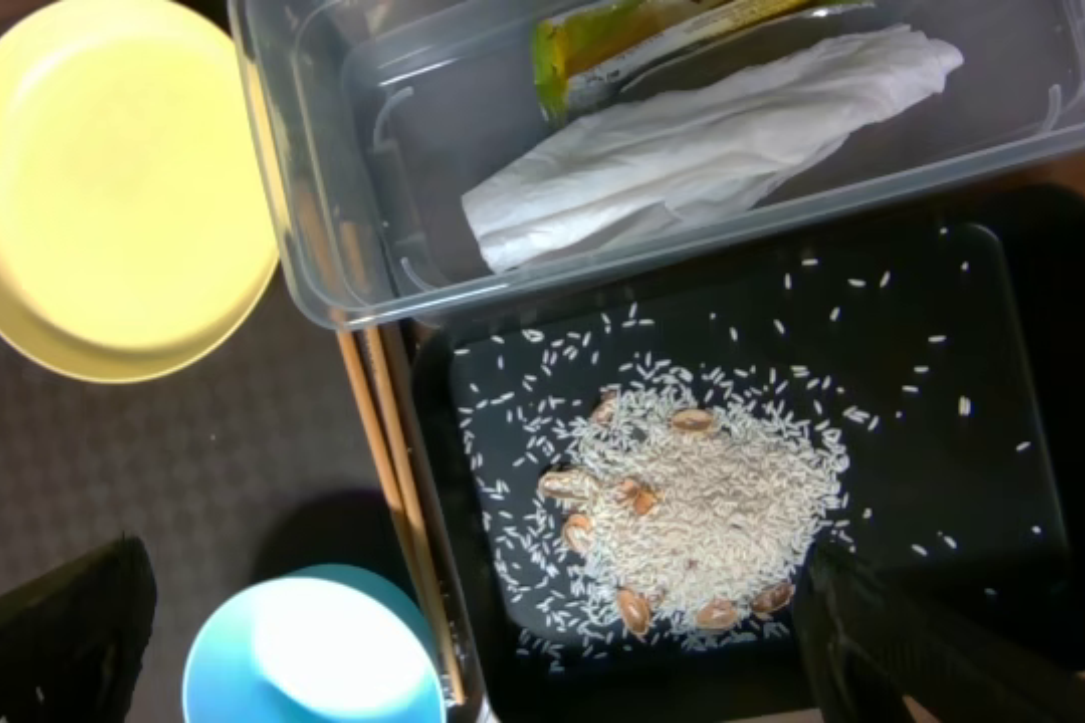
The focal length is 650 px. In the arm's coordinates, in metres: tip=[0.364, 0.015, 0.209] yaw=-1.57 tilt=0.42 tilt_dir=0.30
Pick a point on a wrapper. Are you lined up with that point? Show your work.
Wrapper: at (674, 37)
Where the gripper would land: (528, 421)
Offset right in the image ≈ 0.060 m
Offset up in the image ≈ 0.162 m
Image right, in the arm's axes = (cos(yaw), sin(yaw)) = (cos(-1.57), sin(-1.57)) = (0.001, -1.000)
Image up, in the arm's axes = (-sin(yaw), cos(yaw)) = (1.000, 0.001)
Move = offset right × image right + offset up × image up = 0.060 × (0.001, -1.000) + 0.162 × (1.000, 0.001) = (0.162, -0.060) m
New position = tip + move = (0.364, 0.015) + (0.162, -0.060) = (0.526, -0.045) m
Length of the move = √(0.162² + (-0.060)²) = 0.173 m
Lined up (within 0.02 m)? 0.173 ≥ 0.02, so no
